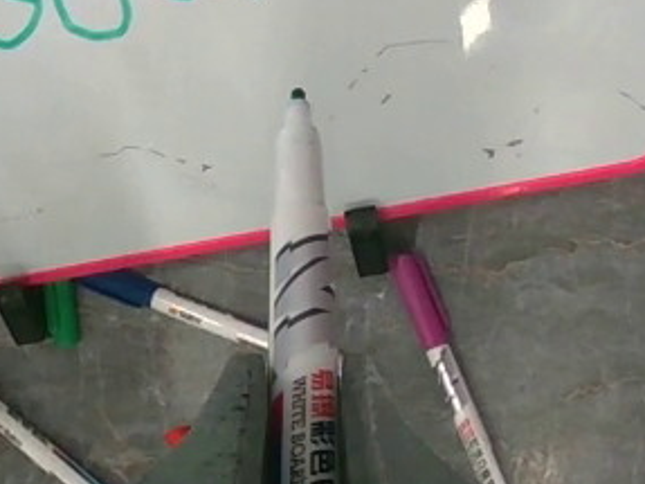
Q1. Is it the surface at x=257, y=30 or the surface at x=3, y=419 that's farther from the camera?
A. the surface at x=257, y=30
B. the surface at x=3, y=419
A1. B

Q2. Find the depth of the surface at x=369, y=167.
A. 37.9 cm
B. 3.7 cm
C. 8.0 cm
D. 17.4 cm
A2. A

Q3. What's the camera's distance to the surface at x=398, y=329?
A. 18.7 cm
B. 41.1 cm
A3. B

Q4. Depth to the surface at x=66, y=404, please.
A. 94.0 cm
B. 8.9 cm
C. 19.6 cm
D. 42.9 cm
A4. D

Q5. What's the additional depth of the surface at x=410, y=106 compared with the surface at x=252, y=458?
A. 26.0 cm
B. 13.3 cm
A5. A

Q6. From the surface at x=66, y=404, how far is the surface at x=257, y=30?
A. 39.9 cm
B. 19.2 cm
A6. B

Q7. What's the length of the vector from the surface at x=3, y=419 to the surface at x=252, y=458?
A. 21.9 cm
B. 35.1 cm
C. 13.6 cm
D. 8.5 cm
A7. B

